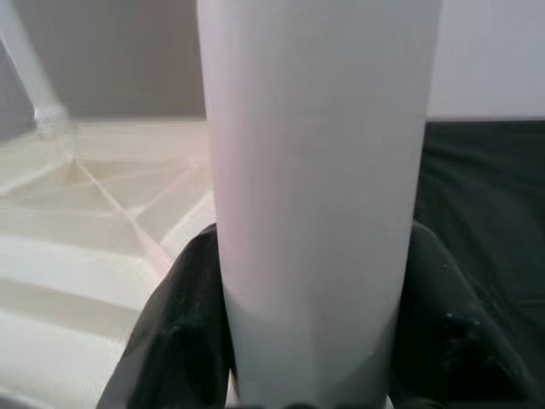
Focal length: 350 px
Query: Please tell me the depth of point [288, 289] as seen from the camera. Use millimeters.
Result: 56 millimetres
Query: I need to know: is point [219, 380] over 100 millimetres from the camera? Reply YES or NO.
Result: NO
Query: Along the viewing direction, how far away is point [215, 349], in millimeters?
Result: 60 millimetres
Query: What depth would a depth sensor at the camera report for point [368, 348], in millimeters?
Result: 61 millimetres
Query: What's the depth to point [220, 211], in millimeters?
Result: 61 millimetres
